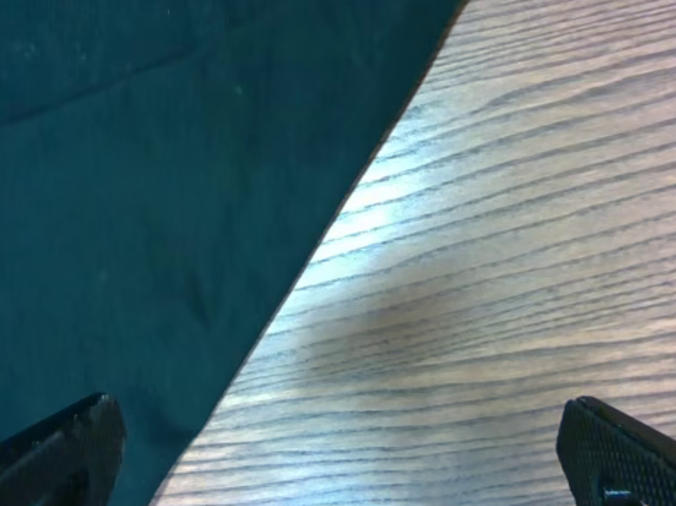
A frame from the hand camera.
Is distance camera to the spot at (89,164) smaller than 10 centimetres?
Answer:
no
is the spot at (183,35) closer than 45 centimetres to the camera
Answer:
yes
I'm wondering how far the spot at (301,457) is from the spot at (223,424). Report lengths in cm.
Answer:
around 4.1 centimetres
How distant is the spot at (265,408) from the spot at (183,35) (cm)?
Answer:
around 18.7 centimetres
So how far is the spot at (89,164) from the spot at (371,109) (cm)?
Answer:
around 14.2 centimetres
How far off is the spot at (371,109) from whoever took this picture (cm)?
Answer:
around 22.2 centimetres
Does the spot at (223,424) lie beyond 50 centimetres of the camera?
Answer:
no
